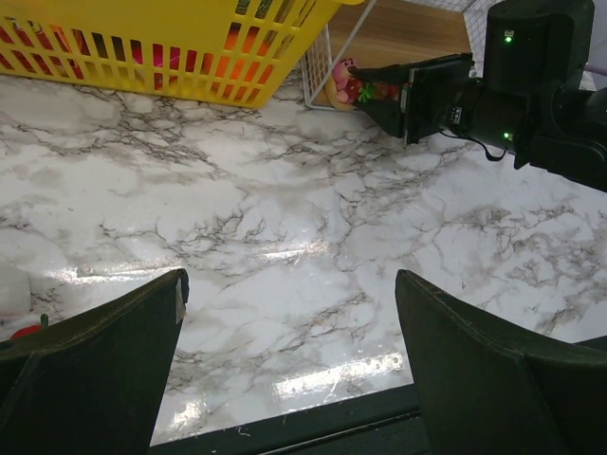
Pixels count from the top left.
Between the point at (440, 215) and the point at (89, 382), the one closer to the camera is the point at (89, 382).
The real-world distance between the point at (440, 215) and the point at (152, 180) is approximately 379 millimetres.
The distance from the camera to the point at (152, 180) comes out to 406 millimetres.
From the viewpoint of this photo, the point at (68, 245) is 367 millimetres away.
